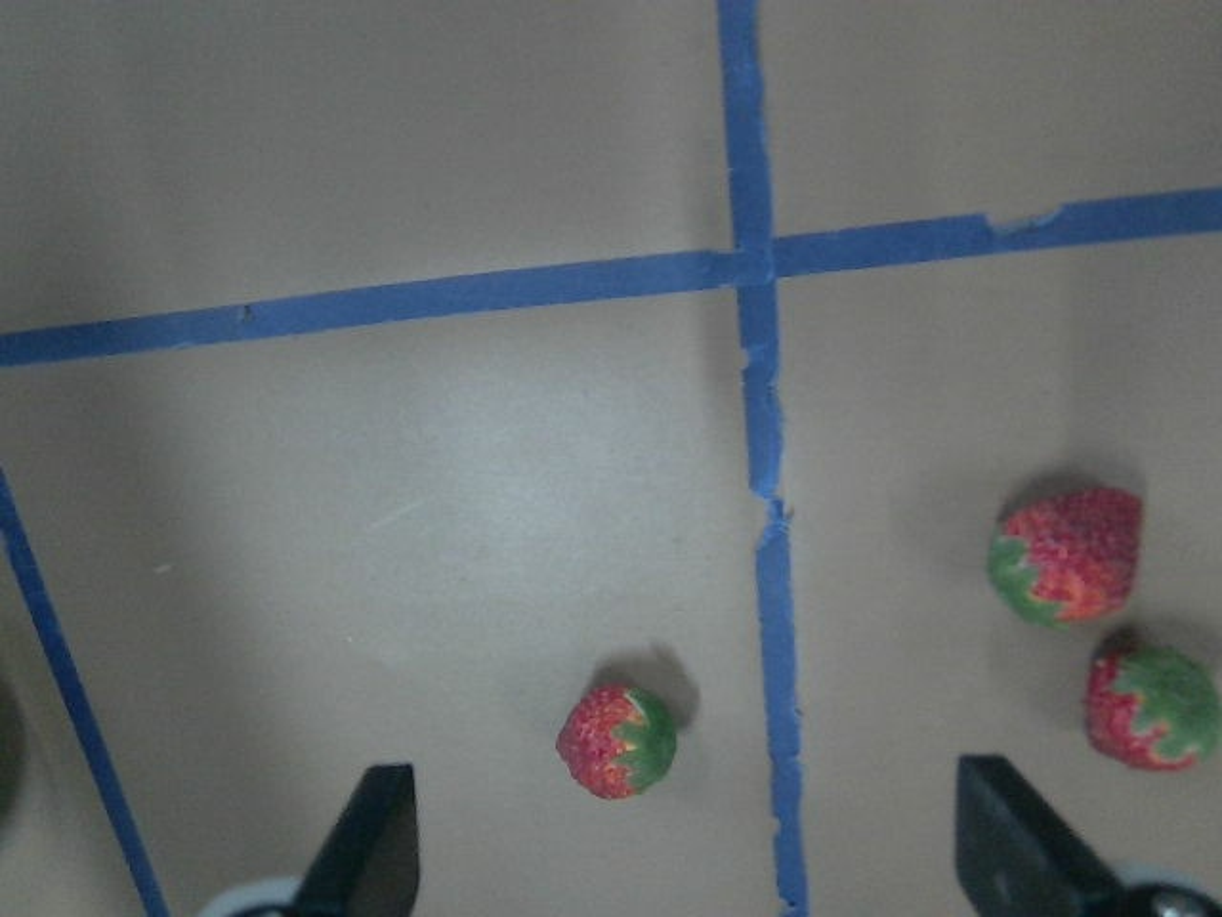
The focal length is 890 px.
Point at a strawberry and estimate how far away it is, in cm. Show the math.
Pixel: (617, 736)
Edge pixels: (579, 781), (660, 700)
Apparent size = sqrt((660 - 579)^2 + (781 - 700)^2) = 115 px
Actual size: about 3.2 cm
Depth = focal length * actual size / apparent size = 890 * 3.2 / 115 = 24.8 cm
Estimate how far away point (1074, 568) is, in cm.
20.6
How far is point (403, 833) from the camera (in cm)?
13.7
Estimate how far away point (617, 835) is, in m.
0.287
